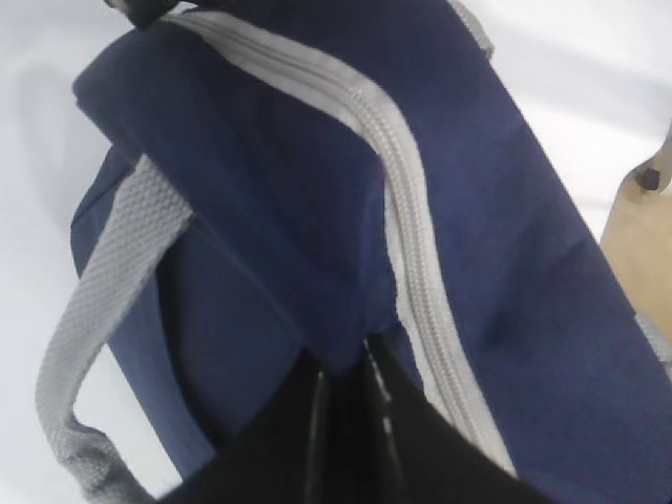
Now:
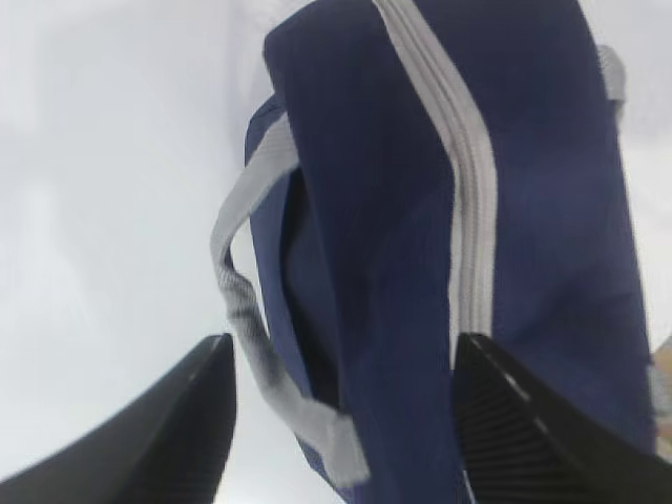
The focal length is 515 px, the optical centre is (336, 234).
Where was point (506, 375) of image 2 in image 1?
on the gripper
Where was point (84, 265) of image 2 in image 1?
out of view
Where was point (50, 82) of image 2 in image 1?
out of view
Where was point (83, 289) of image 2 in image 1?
out of view
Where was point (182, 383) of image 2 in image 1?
on the gripper
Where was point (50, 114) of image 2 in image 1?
out of view
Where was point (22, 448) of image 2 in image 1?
out of view
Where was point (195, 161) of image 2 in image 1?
[25, 311]
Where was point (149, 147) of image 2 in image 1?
out of view
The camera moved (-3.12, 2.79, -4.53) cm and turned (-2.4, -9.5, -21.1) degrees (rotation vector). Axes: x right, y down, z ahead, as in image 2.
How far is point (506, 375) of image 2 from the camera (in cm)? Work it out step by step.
Same point in image 1: it moves with the camera, so can't triangulate
Depth ~ 9.5 cm
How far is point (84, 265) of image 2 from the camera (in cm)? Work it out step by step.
Same point in image 1: out of view, so can't triangulate
Depth ~ 37.8 cm
